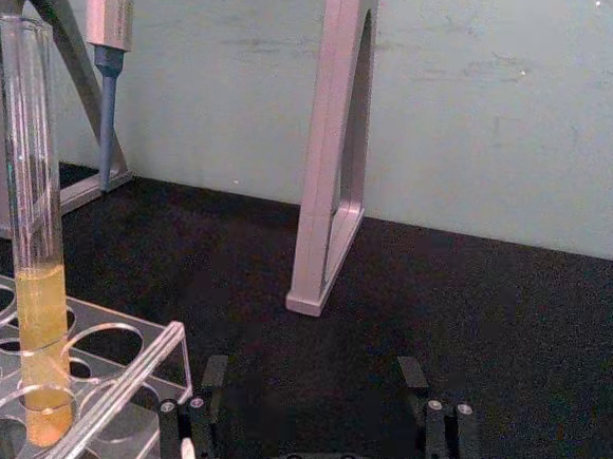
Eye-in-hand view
### the spot at column 130, row 324 vs the spot at column 400, row 320, which is further away
Answer in a sentence.
Of the spot at column 130, row 324 and the spot at column 400, row 320, the one with the larger depth is the spot at column 400, row 320.

### Judging from the image, how far is the spot at column 304, row 128 from the spot at column 501, row 373? Answer in a sentence.
The distance of the spot at column 304, row 128 from the spot at column 501, row 373 is about 0.283 metres.

### depth of the spot at column 501, row 373
Answer in a sentence.
Seen from the camera, the spot at column 501, row 373 lies at a depth of 0.259 metres.

### how far the spot at column 32, row 56 from the spot at column 400, row 320
Reply in plain English.
Straight-line distance, the spot at column 32, row 56 to the spot at column 400, row 320: 0.258 metres.

### Depth difference? the spot at column 571, row 288 vs. the spot at column 32, row 56. Answer in a sentence.
The depth of the spot at column 571, row 288 exceeds that of the spot at column 32, row 56 by 0.198 metres.

### Tell me the distance from the camera to the spot at column 518, row 451. Answer in a sentence.
From the lens, the spot at column 518, row 451 is about 0.213 metres away.

### What is the distance between the camera and the spot at column 304, row 128? Answer in a sentence.
The distance from the camera to the spot at column 304, row 128 is 0.426 metres.

### Q: distance between the spot at column 571, row 288 and the spot at column 130, row 324? Answer in a sentence.
The estimated distance from the spot at column 130, row 324 to the spot at column 571, row 288 is 0.341 metres.

